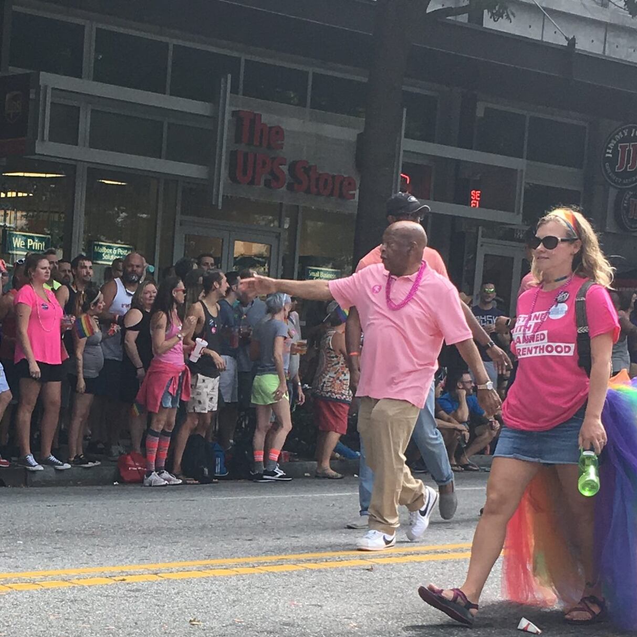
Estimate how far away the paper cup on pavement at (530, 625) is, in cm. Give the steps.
Edge pixels: (519, 622), (540, 634)
True span ≈ 10.8 cm
Span in pixels = √((540 − 519)² + (634 − 622)²) = 24 px
Focal length ≈ 1300 px
Distance = focal length × true span ÷ span in pixels = 1300 × 10.8 ÷ 24 = 585.0 cm
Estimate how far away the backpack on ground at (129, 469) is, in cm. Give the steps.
Edge pixels: (132, 451), (131, 484)
True span ≈ 29.2 cm
Span in pixels = √((132 − 131)² + (484 − 451)²) = 33 px
Distance = focal length × true span ÷ span in pixels = 1300 × 29.2 ÷ 33 = 1150.3 cm
